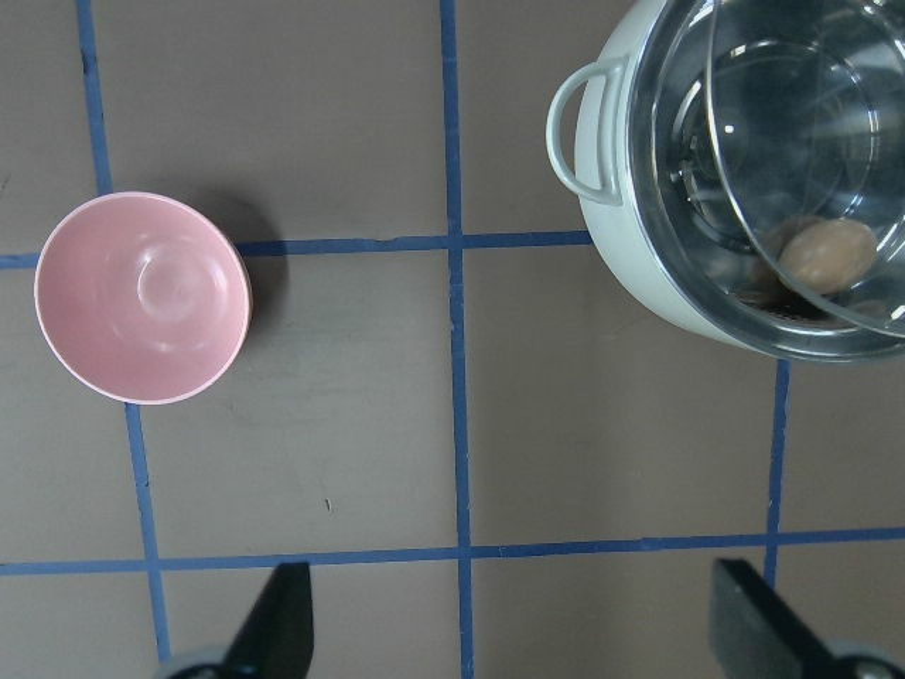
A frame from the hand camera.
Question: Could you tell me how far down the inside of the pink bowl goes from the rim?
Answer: Around 46 millimetres

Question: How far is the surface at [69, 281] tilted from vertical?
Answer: Around 32 deg

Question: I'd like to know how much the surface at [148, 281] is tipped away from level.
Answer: Around 7 deg

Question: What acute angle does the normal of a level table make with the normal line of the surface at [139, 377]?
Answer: Around 63 deg

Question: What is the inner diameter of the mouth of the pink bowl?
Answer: Around 126 millimetres

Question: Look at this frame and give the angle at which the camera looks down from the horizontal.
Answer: Around 79 deg

